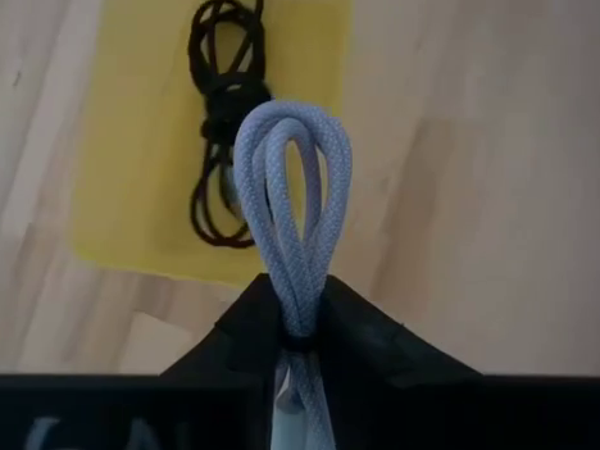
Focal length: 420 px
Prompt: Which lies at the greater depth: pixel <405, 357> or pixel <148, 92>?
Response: pixel <148, 92>

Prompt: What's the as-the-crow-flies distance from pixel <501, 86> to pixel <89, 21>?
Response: 0.251 m

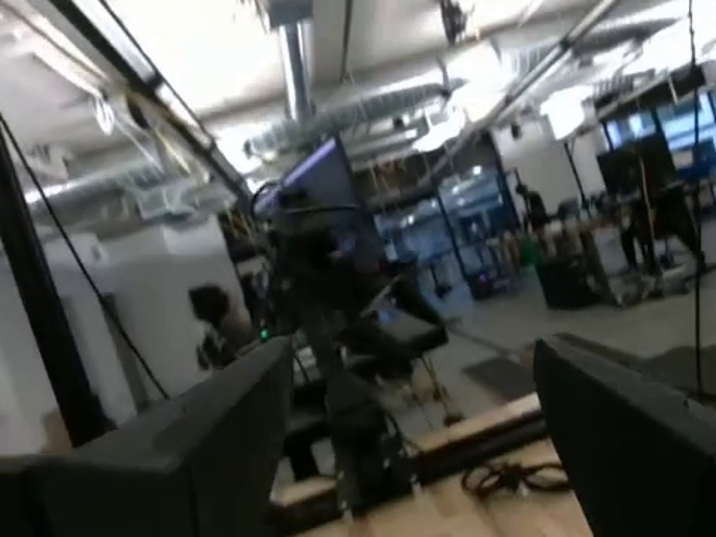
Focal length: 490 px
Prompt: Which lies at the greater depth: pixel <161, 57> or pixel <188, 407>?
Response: pixel <161, 57>

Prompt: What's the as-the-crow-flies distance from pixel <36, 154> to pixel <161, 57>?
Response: 1.634 m

